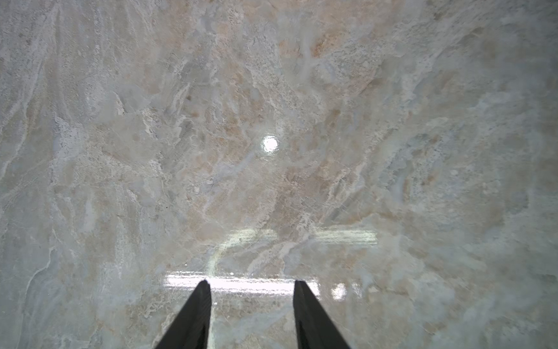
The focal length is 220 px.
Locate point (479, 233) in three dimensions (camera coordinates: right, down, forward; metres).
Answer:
(0.175, 0.048, 0.211)

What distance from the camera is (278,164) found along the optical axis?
8.44 inches

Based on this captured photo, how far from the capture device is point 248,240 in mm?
219

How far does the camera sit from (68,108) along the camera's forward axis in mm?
221

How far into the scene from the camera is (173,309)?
226 mm

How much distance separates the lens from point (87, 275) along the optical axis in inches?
9.00

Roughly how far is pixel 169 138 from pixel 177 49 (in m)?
0.09

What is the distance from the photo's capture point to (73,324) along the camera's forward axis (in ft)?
0.76

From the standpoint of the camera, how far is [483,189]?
0.21m

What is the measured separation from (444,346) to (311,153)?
20.2 cm

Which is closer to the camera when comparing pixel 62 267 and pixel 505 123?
pixel 505 123

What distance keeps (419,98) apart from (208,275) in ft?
0.85

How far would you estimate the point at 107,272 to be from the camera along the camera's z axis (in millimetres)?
227

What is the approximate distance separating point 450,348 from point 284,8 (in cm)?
33.2

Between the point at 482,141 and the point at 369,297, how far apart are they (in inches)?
6.43

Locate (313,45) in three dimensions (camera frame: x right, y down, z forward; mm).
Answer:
(32, -115, 208)

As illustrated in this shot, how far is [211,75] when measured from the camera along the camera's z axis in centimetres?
21.3

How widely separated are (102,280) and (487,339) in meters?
0.38

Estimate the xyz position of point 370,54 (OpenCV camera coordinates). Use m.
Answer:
(0.083, -0.104, 0.207)

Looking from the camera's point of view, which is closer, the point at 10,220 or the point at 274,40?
the point at 274,40

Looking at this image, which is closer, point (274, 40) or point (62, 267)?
point (274, 40)
